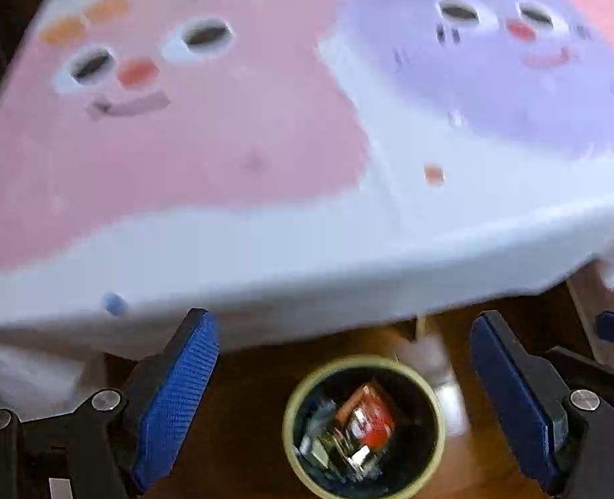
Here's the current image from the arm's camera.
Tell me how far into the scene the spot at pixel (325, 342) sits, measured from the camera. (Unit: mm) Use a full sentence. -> The camera is separated from the spot at pixel (325, 342) by 957 mm.
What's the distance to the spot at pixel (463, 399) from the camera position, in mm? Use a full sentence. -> The distance between the lens and the spot at pixel (463, 399) is 886 mm.
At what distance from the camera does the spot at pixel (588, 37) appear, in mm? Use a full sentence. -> Relative to the camera, the spot at pixel (588, 37) sits at a depth of 374 mm.
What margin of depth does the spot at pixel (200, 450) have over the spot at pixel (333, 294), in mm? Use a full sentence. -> In this image, the spot at pixel (200, 450) is behind the spot at pixel (333, 294) by roughly 572 mm.
